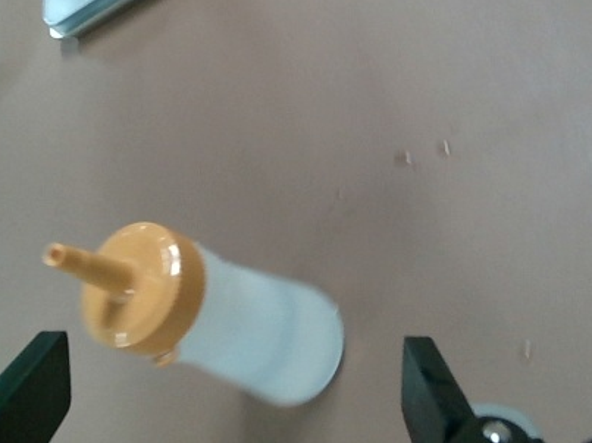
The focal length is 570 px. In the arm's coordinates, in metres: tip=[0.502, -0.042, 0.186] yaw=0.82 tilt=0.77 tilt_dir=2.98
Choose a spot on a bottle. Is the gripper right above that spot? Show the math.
Bottle: pixel (238, 326)
Spot straight below the gripper: (419, 391)
Error right in the image ≈ -0.049 m
Error up in the image ≈ 0.022 m
Image right, in the arm's axes = (cos(yaw), sin(yaw)) = (cos(0.82), sin(0.82)) = (0.682, 0.731)
Image up, in the arm's axes = (-sin(yaw), cos(yaw)) = (-0.731, 0.682)
Move = error right × image right + error up × image up = -0.049 × (0.682, 0.731) + 0.022 × (-0.731, 0.682) = (-0.050, -0.021) m
New position = tip + move = (0.502, -0.042) + (-0.050, -0.021) = (0.452, -0.063) m
Distance to move = √((-0.050)² + (-0.021)²) = 0.054 m
Lined up (within 0.02 m)? 0.054 ≥ 0.02, so no
